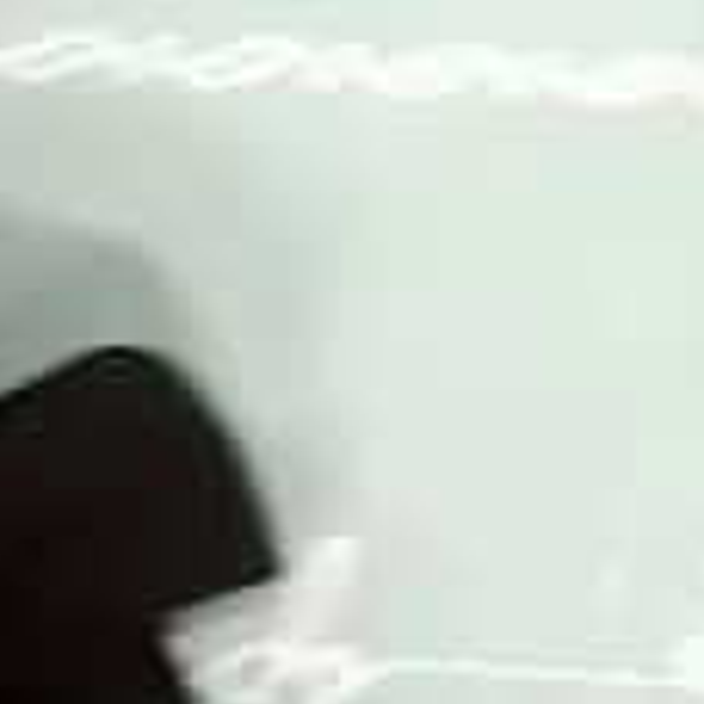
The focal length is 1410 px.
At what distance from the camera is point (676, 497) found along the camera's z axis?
28.2 centimetres

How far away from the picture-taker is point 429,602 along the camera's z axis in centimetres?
29.1

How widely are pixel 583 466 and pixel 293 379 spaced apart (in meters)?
0.062

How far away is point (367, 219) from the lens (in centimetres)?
28.5

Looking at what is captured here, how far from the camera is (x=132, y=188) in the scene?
0.942ft

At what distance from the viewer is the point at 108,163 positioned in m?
0.287

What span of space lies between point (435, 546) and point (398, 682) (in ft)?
0.101

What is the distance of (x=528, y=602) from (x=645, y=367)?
53mm

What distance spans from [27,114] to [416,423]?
0.321ft

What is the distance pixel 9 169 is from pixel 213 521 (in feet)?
0.266

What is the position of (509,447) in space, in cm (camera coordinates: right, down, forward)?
(3.2, 1.9, 28.5)

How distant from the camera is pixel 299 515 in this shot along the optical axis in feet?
0.961

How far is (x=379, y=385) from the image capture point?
0.956 feet

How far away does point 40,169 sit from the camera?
0.948ft

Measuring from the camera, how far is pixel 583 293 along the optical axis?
0.279m

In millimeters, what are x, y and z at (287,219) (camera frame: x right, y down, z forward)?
(-13, -26, 285)

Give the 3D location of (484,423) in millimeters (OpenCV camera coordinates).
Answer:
(27, 14, 285)

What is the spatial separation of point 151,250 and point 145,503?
0.169 feet
